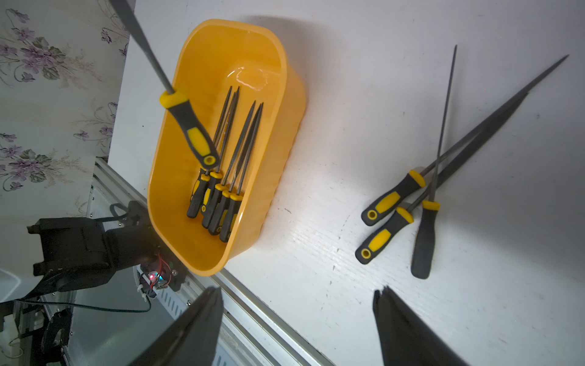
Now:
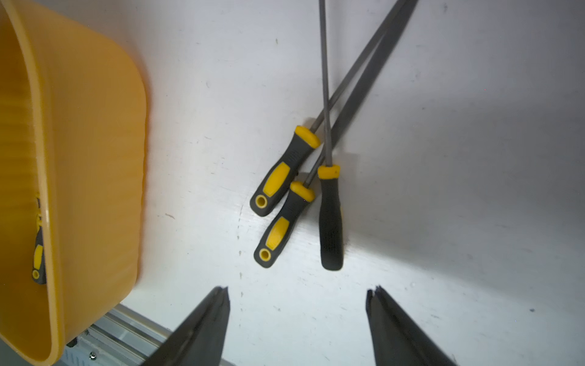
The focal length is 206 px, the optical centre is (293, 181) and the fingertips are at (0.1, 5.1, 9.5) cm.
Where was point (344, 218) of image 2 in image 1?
[437, 240]
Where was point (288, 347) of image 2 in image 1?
[360, 337]
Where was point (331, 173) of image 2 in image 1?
[433, 206]
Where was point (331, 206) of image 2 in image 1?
[427, 230]
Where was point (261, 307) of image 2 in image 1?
[345, 297]
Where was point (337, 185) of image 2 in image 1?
[435, 215]
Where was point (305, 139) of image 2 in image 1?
[416, 179]
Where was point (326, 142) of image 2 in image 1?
[432, 184]
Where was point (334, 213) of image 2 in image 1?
[429, 235]
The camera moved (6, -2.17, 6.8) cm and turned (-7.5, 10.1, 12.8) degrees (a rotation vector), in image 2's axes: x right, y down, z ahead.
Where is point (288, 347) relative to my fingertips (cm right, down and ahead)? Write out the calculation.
In image 1: (360, 337)
Lens distortion: small
Corrected for the turn = (360, 337) rotated by (7.5, -10.1, -12.8) degrees = (344, 280)
Shift in y = 280 - 347 = -67 px
Pixels from centre = 280 - 181 = 99 px
Depth = (focal length × move down - pixels from centre × move ahead) / shift = (206 × (-2.17) - 99 × 6.8) / (-67) = (-447.02 - 673.2) / (-67) = -1120.22 / (-67) = 16.7 cm
Right of the camera ≈ -0.4 cm
Down from the camera ≈ 12.6 cm
Offset = (right, down, depth) - fingertips = (-0.4, 12.6, 16.7) - (0.1, 5.1, 9.5) = (-0.5, 7.5, 7.2) cm
Between the fingers? no
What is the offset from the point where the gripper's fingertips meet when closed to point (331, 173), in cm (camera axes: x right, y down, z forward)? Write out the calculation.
In image 1: (433, 206)
Lens distortion: small
Corrected for the turn = (433, 206) rotated by (7.5, -10.1, -12.8) degrees = (385, 153)
Shift in x = 385 - 331 = 54 px
Pixels from centre = 385 - 293 = 92 px
Depth = (focal length × move right - pixels from centre × move ahead) / shift = (206 × 6 - 92 × 6.8) / 54 = (1236 - 625.6) / 54 = 610.4 / 54 = 11.3 cm
Right of the camera = (x - centre x) × depth / focal length = (331 - 293) × 11.3 / 206 = 2.1 cm
Down from the camera = (y - centre y) × depth / focal length = (173 - 181) × 11.3 / 206 = -0.4 cm
Offset = (right, down, depth) - fingertips = (2.1, -0.4, 11.3) - (0.1, 5.1, 9.5) = (2.0, -5.5, 1.8) cm
Between the fingers? no
